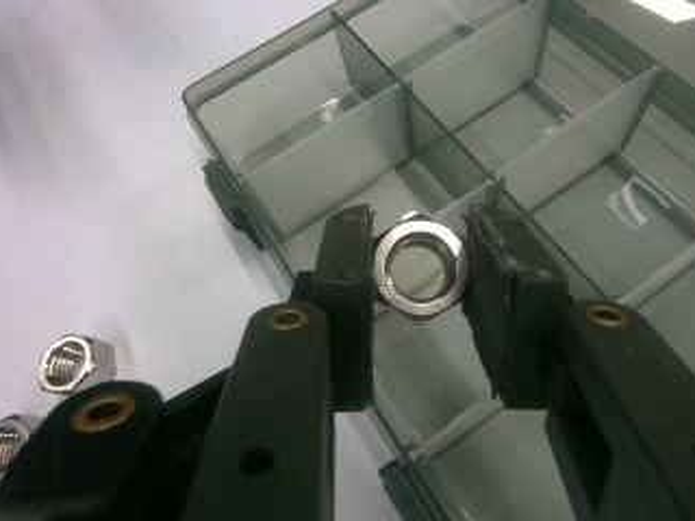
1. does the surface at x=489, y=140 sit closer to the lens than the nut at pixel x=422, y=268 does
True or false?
false
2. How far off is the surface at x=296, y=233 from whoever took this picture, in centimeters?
approx. 18.7 centimeters
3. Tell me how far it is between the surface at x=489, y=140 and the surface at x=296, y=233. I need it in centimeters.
approx. 8.6 centimeters
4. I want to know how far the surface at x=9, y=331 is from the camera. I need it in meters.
approx. 0.200 meters
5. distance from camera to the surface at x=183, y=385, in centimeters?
approx. 17.3 centimeters
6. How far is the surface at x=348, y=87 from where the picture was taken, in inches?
approx. 8.1 inches
